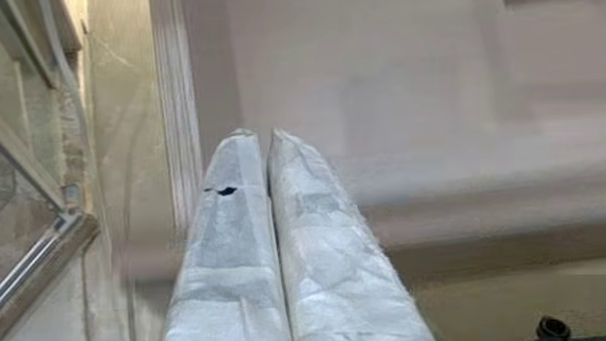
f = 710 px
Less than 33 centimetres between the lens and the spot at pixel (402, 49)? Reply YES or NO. NO.
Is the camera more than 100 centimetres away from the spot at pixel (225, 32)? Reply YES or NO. NO.
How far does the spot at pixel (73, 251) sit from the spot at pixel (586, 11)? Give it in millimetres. Somewhere around 457 millimetres.
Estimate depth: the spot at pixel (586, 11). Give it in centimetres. Close to 50.2 centimetres.
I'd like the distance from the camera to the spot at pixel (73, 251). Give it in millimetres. Around 637 millimetres.
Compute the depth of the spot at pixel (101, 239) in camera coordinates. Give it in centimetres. It's roughly 66.1 centimetres from the lens.
